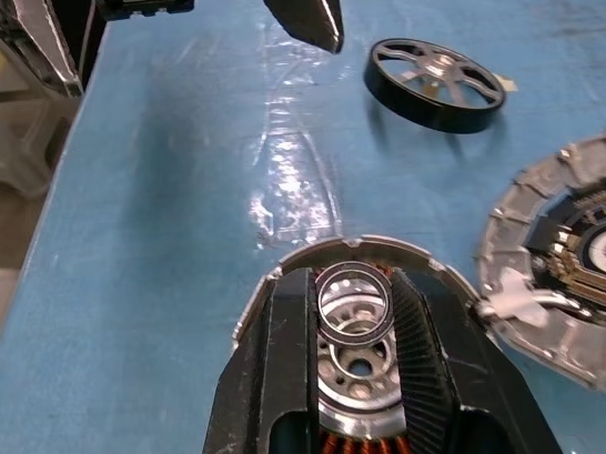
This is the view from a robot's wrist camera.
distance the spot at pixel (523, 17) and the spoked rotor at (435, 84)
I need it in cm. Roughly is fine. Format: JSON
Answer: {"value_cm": 16}
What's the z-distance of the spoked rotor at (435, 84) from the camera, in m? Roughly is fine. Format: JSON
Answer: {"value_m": 0.26}
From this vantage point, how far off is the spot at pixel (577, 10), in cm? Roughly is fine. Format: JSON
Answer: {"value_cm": 35}
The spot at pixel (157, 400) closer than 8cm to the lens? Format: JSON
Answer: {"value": false}
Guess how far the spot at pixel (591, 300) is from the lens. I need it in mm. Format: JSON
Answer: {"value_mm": 143}
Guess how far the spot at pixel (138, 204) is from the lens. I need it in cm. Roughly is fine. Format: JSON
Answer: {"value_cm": 25}
